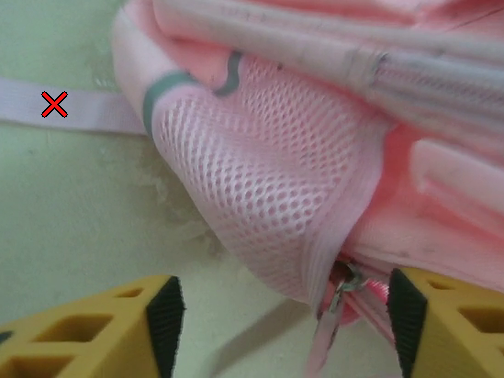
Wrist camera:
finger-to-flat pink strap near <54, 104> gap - 0.181 meters.
